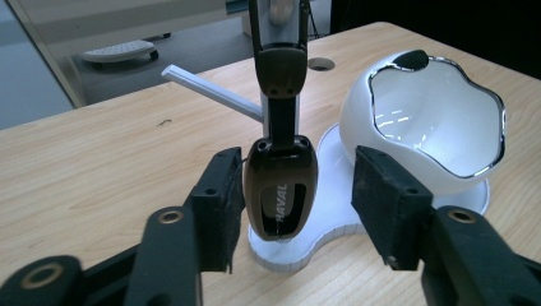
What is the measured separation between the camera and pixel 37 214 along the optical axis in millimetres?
263

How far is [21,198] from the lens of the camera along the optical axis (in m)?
0.28

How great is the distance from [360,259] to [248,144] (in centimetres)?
17.5

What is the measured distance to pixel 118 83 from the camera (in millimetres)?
1622

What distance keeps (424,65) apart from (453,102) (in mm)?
69

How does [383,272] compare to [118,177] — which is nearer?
[383,272]

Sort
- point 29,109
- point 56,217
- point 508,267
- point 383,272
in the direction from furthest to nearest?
point 29,109
point 56,217
point 383,272
point 508,267

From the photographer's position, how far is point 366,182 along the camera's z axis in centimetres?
9.2

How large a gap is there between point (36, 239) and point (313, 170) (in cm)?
26.0

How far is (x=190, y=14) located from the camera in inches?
53.60

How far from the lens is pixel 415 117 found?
0.29 meters

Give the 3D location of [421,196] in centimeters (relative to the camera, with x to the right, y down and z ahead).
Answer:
(3.9, 1.1, 7.1)

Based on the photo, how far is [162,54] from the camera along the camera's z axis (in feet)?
6.18

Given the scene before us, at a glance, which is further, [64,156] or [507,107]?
[507,107]

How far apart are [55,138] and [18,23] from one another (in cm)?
102.5

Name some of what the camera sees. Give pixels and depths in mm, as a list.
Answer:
- glossy white bowl [435,121]: 282 mm
- brown key fob [281,191]: 158 mm

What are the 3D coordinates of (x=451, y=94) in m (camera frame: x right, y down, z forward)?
(0.175, -0.056, 0.266)

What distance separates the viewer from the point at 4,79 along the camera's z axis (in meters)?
1.06
